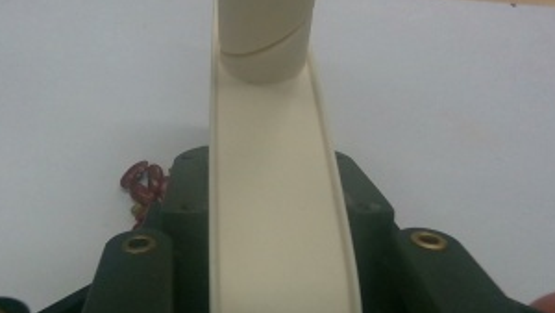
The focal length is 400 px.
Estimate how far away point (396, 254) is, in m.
0.071
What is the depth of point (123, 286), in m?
0.063
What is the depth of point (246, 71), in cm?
9.3
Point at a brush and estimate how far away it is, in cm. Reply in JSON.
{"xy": [280, 269], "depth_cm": 7.0}
